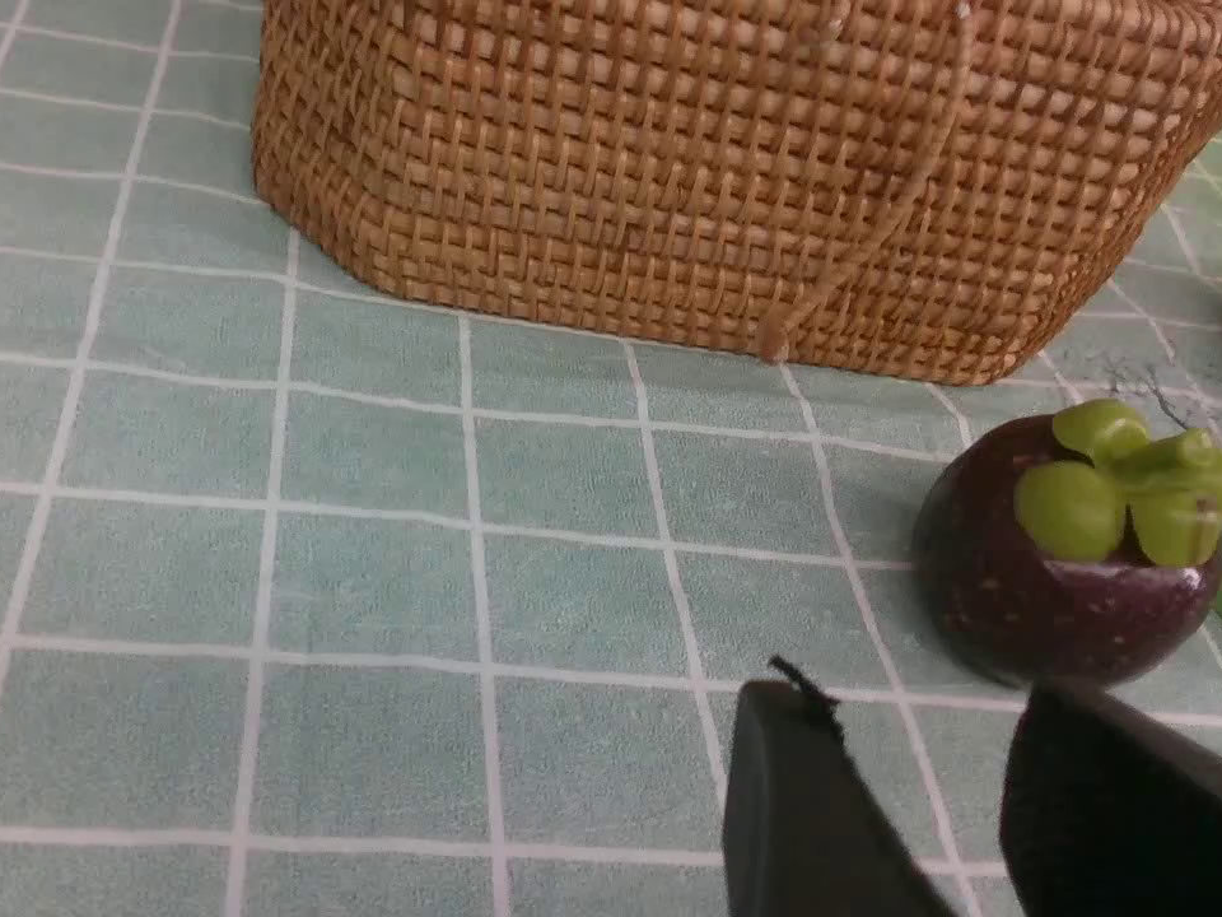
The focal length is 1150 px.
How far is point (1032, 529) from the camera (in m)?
0.249
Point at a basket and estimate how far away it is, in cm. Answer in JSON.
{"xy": [667, 192], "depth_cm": 29.5}
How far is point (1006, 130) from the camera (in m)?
0.280
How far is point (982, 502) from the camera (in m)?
0.259
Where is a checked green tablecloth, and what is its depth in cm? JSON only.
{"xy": [157, 573], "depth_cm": 24.6}
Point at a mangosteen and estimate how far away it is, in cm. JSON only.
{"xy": [1050, 599], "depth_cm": 24.8}
